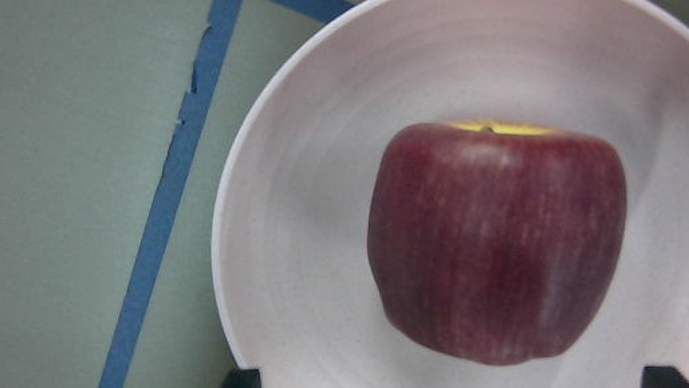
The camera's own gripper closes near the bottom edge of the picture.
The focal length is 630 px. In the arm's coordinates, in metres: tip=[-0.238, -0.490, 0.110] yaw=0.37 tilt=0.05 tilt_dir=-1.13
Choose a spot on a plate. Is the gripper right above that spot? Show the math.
Plate: pixel (514, 43)
Spot straight below the gripper: (446, 363)
Gap right in the image ≈ 0.025 m
Gap up in the image ≈ 0.085 m
Image right, in the arm's axes = (cos(yaw), sin(yaw)) = (cos(0.37), sin(0.37)) = (0.932, 0.362)
Image up, in the arm's axes = (-sin(yaw), cos(yaw)) = (-0.362, 0.932)
Move = gap right · image right + gap up · image up = 0.025 · (0.932, 0.362) + 0.085 · (-0.362, 0.932) = (-0.007, 0.088) m
Target = tip + move = (-0.238, -0.490) + (-0.007, 0.088) = (-0.245, -0.402) m
Distance to move = √((-0.007)² + 0.088²) = 0.088 m
Lined up (within 0.02 m)? 0.088 ≥ 0.02, so no
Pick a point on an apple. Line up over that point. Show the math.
Apple: pixel (497, 218)
Spot straight below the gripper: (446, 363)
Gap right in the image ≈ 0.012 m
Gap up in the image ≈ 0.042 m
Image right, in the arm's axes = (cos(yaw), sin(yaw)) = (cos(0.37), sin(0.37)) = (0.932, 0.362)
Image up, in the arm's axes = (-sin(yaw), cos(yaw)) = (-0.362, 0.932)
Move = gap right · image right + gap up · image up = 0.012 · (0.932, 0.362) + 0.042 · (-0.362, 0.932) = (-0.004, 0.043) m
Target = tip + move = (-0.238, -0.490) + (-0.004, 0.043) = (-0.242, -0.447) m
Distance to move = √((-0.004)² + 0.043²) = 0.043 m
Already lined up (within 0.02 m)? 0.043 ≥ 0.02, so no
